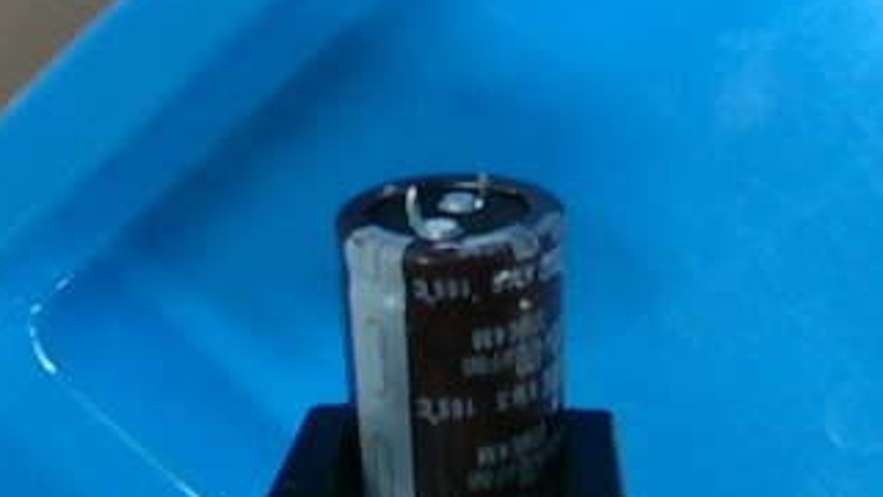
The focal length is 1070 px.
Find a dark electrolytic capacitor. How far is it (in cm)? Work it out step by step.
Pixel: (451, 258)
Opposite edges: (351, 374), (561, 374)
Span in pixels = 561 − 351 = 210 px
Physical span ≈ 2.8 cm
Distance from the camera = focal length × physical span / span in pixels = 1070 × 2.8 / 210 = 14.3 cm
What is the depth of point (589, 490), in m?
0.14
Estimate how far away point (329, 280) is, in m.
0.18
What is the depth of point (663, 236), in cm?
17.8
